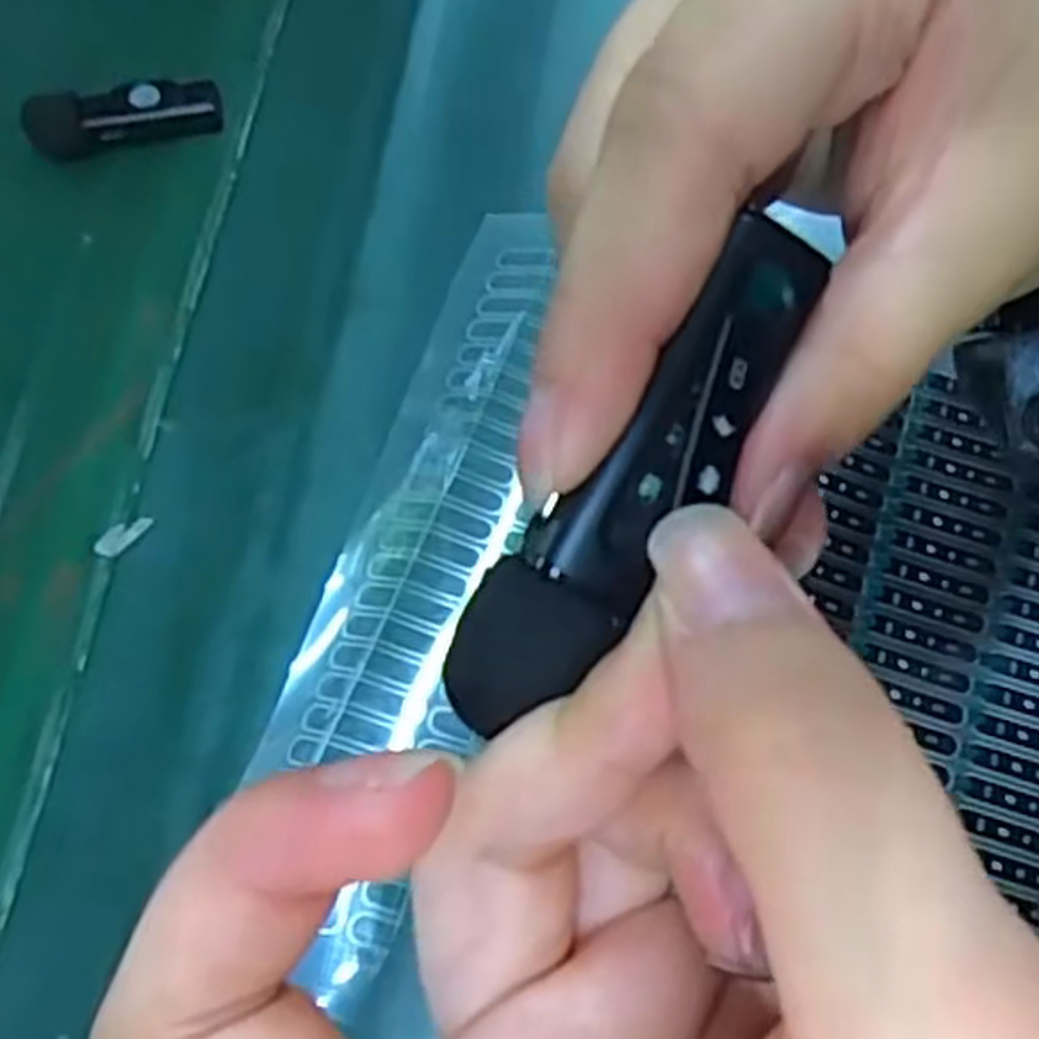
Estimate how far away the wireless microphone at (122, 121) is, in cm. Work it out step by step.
Edge pixels: (22, 132), (223, 104)
True size across the view ≈ 7.0 cm
Size in the image = √((223 - 22)² + (132 - 104)²) = 203 px
Focal length ≈ 1110 px
Distance = focal length × true size / size in the image = 1110 × 7.0 / 203 = 38.3 cm
